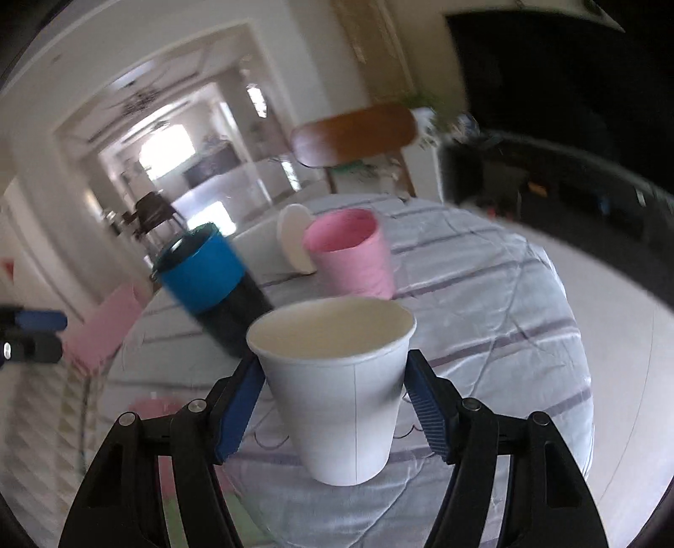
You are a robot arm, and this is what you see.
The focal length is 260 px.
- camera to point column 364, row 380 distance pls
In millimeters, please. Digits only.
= 79
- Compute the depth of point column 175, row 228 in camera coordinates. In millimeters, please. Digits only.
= 3466
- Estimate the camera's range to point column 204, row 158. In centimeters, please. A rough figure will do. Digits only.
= 397
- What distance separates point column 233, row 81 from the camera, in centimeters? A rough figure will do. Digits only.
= 335
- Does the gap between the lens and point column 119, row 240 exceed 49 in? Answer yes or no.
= yes
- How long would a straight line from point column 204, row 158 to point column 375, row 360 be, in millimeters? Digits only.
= 5177
